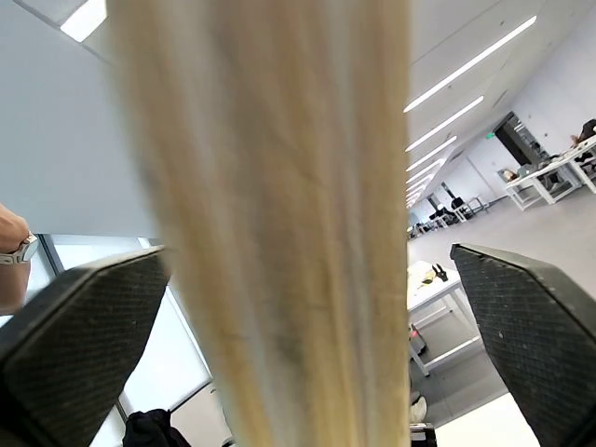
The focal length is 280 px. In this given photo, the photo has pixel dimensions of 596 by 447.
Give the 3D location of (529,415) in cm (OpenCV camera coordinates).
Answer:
(5.0, 4.1, 6.4)

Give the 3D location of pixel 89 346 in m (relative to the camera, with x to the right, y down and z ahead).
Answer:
(-0.047, 0.023, 0.060)

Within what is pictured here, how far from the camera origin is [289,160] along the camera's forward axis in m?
0.062

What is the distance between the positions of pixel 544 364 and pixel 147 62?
3.99 inches

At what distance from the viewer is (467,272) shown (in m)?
0.090

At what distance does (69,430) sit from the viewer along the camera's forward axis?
0.179 ft

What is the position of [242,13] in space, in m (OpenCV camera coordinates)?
(-0.012, -0.041, 0.052)

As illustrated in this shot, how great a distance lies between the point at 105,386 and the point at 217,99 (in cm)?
6.8

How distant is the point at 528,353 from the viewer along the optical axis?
0.063m

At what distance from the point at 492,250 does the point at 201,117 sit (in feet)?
0.272

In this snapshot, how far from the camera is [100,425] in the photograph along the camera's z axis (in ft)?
0.208

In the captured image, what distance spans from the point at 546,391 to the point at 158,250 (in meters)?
0.103

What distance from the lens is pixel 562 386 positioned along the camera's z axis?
5.5 cm

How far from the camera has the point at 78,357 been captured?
0.189 ft

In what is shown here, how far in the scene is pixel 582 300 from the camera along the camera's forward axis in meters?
0.056

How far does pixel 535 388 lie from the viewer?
6.1 cm

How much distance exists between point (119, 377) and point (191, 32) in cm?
8.0

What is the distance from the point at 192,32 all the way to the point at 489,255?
0.087m
